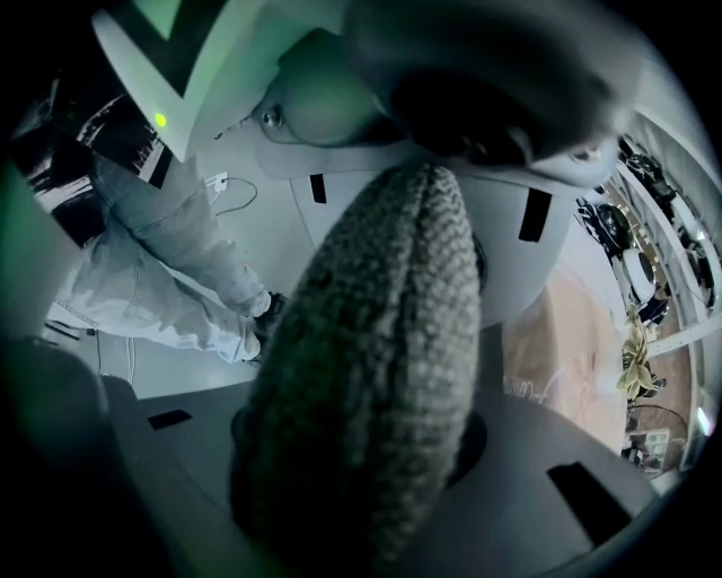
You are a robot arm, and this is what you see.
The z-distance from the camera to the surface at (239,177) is 1100 millimeters.
